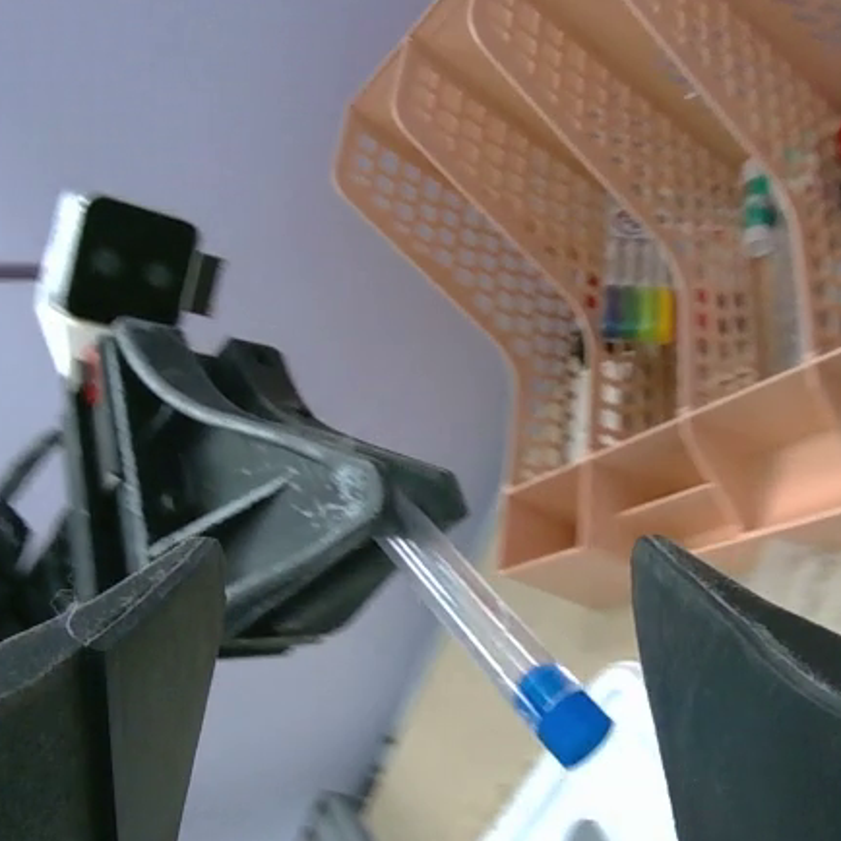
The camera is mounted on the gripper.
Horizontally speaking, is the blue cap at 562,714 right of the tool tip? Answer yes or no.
yes

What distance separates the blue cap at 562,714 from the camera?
approx. 155 millimetres

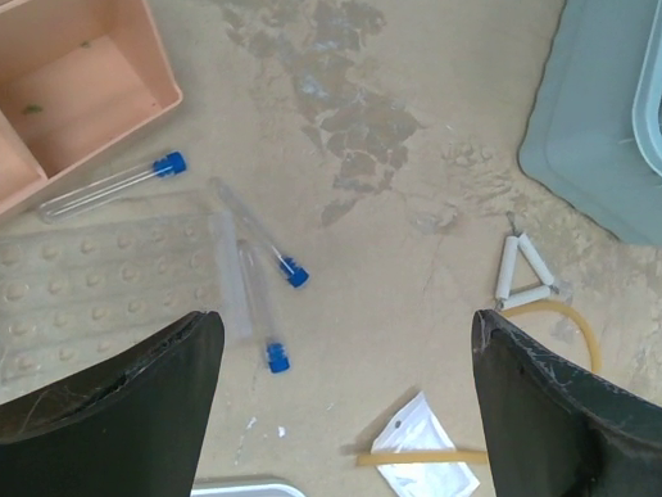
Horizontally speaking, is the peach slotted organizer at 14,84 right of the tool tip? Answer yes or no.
no

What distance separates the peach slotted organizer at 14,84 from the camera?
approx. 299 millimetres

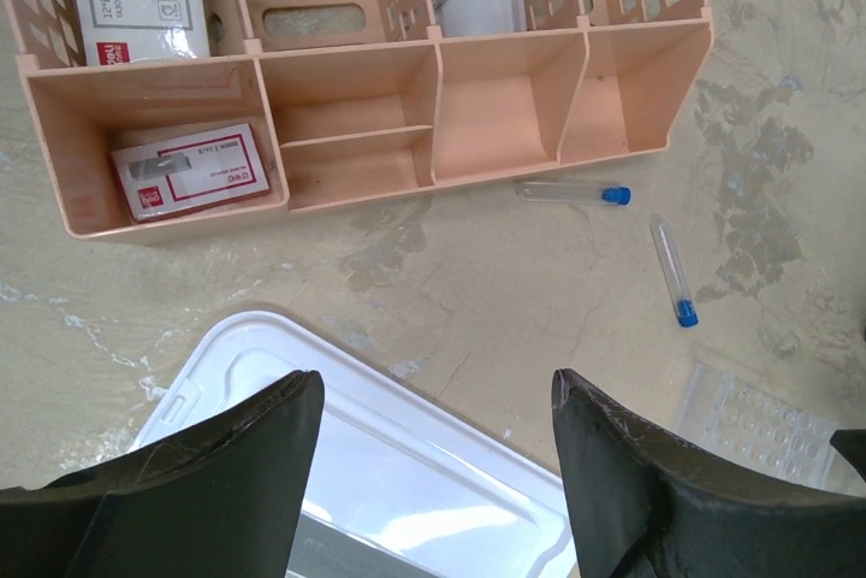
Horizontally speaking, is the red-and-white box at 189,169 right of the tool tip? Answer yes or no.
no

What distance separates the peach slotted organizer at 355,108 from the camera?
approx. 302 millimetres

